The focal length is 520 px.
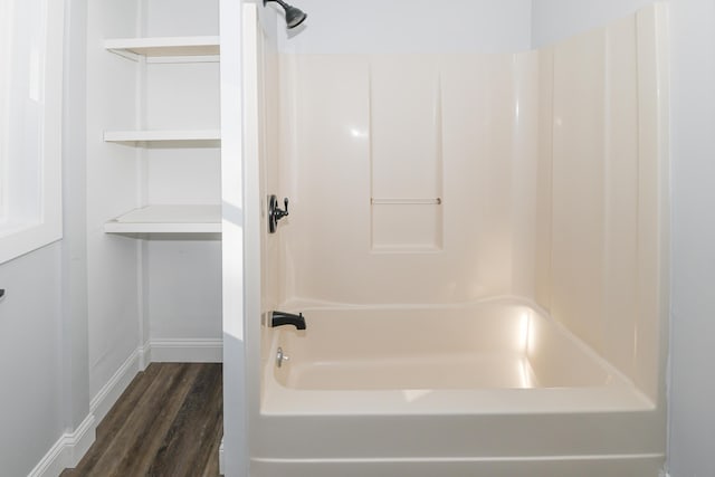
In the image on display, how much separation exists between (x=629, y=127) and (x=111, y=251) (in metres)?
2.25

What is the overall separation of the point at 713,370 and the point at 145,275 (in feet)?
8.61

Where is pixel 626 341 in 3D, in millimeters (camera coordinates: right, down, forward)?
(915, 350, 1783)

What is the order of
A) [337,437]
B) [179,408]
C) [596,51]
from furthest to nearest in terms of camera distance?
[179,408] > [596,51] > [337,437]

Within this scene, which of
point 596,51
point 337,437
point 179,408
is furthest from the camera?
point 179,408

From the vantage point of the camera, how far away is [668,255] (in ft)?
5.26

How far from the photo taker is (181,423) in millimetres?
2293

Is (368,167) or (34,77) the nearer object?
(34,77)

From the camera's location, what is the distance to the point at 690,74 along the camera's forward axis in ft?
4.90

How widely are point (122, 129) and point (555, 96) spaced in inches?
81.0

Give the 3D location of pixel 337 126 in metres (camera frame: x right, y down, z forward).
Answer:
(-0.10, -0.56, 2.64)

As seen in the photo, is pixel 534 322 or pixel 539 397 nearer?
pixel 539 397

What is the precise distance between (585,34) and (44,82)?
201 cm

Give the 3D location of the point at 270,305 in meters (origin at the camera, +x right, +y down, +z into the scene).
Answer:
(-0.35, 0.27, 2.13)

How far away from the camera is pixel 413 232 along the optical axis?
2732 mm

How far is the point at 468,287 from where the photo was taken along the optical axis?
2736mm

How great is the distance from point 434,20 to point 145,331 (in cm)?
229

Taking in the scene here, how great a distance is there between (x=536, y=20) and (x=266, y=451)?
2320 mm

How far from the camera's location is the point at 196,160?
2869 mm

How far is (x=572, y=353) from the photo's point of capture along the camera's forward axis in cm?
210

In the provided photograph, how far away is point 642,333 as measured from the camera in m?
1.68

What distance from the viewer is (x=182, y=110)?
283 cm

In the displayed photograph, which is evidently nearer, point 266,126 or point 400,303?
point 266,126
